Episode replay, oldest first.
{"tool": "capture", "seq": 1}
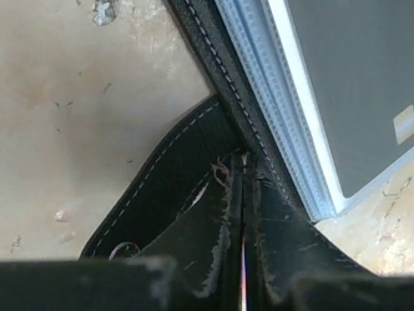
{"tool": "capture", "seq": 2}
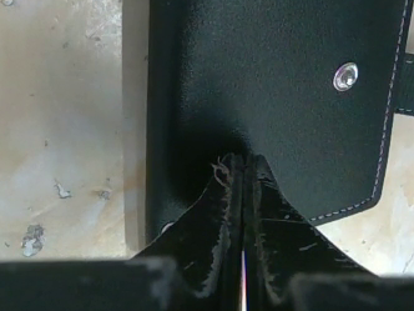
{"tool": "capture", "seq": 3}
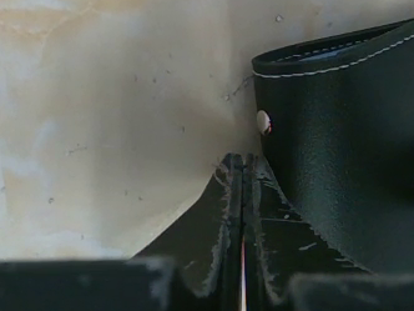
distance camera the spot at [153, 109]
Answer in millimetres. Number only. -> 139
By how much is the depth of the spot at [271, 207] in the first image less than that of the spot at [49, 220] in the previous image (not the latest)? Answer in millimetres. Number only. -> 37
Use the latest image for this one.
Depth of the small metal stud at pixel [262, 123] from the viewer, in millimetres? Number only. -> 147
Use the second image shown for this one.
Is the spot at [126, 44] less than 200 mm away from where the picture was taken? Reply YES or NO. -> YES.
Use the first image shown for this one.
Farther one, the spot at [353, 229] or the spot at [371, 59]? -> spot at [353, 229]
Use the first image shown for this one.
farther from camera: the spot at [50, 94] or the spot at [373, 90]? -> spot at [373, 90]
